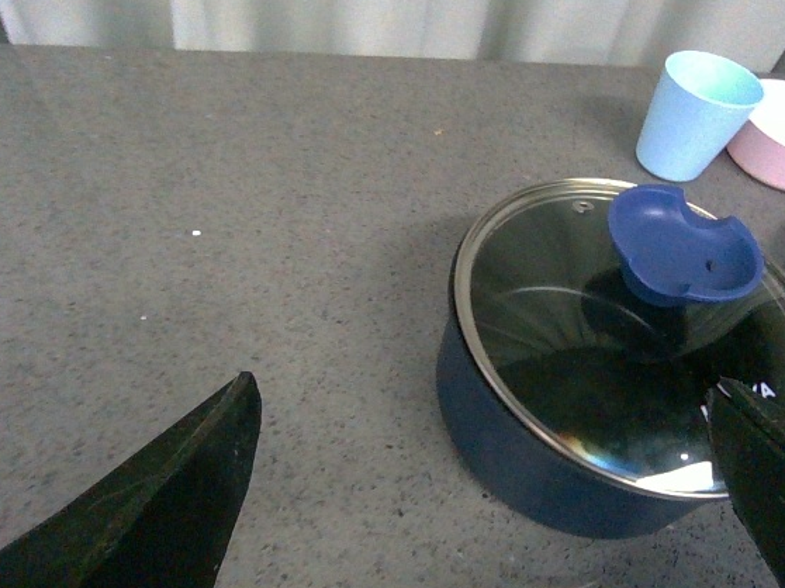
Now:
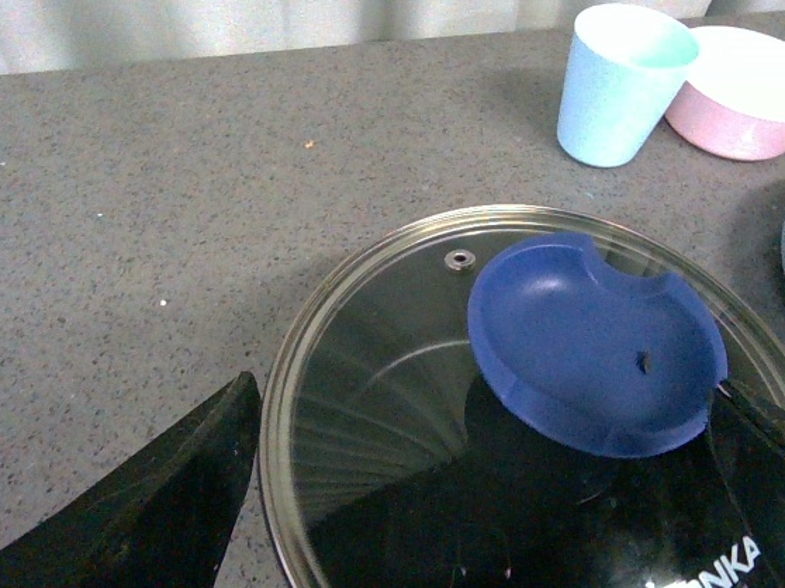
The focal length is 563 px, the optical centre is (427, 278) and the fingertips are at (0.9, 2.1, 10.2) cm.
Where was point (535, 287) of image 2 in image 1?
[647, 213]
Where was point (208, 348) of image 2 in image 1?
[364, 265]
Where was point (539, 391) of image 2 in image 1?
[646, 266]
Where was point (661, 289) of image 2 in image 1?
[727, 225]
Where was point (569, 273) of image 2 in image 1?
[667, 208]
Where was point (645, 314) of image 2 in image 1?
[713, 238]
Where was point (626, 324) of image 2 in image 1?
[701, 242]
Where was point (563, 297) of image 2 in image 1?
[663, 221]
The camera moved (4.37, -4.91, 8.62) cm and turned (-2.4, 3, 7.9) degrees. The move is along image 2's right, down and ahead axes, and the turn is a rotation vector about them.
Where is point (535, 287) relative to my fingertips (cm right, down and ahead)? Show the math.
Same point in image 1: (647, 213)
Lens distortion: small
With the camera's turn undone = (647, 213) rotated by (2.4, -3, -7.9) degrees = (603, 163)
Disparity in y = 163 - 287 = -124 px
Pixels from centre = 163 - 278 = -115 px
Depth = (focal length · move down - pixels from centre · move ahead) / disparity = (563 · (-4.91) - (-115) · 8.62) / (-124) = (-2764.33 - (-991.3)) / (-124) = -1773.03 / (-124) = 14.3 cm
Right of the camera = (x - centre x) · depth / focal length = (535 - 427) · 14.3 / 563 = 2.7 cm
Down from the camera = (y - centre y) · depth / focal length = (287 - 278) · 14.3 / 563 = 0.2 cm
From the fingertips = (right, down, depth) - fingertips = (2.7, 0.2, 14.3) - (0.9, 2.1, 10.2) = (1.8, -1.9, 4.1) cm
Between the fingers? no
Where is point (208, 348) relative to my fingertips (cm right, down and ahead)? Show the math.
Same point in image 1: (364, 265)
Lens distortion: small
With the camera's turn undone = (364, 265) rotated by (2.4, -3, -7.9) degrees = (331, 252)
Disparity in x = 331 - 208 = 123 px
Pixels from centre = 331 - 427 = -96 px
Depth = (focal length · move right - pixels from centre · move ahead) / disparity = (563 · 4.37 - (-96) · 8.62) / 123 = (2460.31 - (-827.52)) / 123 = 3287.83 / 123 = 26.7 cm
Right of the camera = (x - centre x) · depth / focal length = (208 - 427) · 26.7 / 563 = -10.4 cm
Down from the camera = (y - centre y) · depth / focal length = (348 - 278) · 26.7 / 563 = 3.3 cm
From the fingertips = (right, down, depth) - fingertips = (-10.4, 3.3, 26.7) - (0.9, 2.1, 10.2) = (-11.3, 1.2, 16.5) cm
Between the fingers? no
